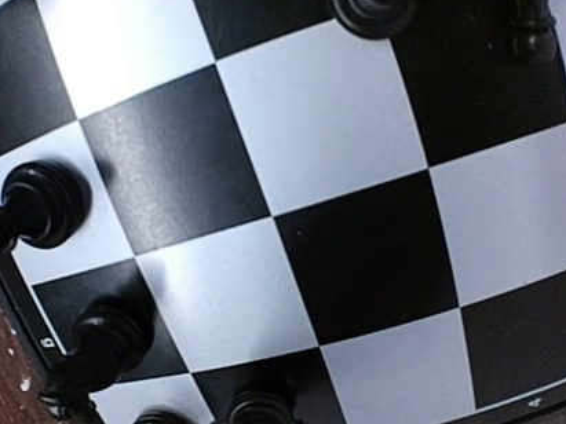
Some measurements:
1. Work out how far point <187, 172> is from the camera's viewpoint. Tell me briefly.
The depth is 90 millimetres.
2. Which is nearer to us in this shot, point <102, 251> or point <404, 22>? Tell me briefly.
Looks like point <404, 22>.
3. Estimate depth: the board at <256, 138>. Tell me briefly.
Approximately 87 millimetres.
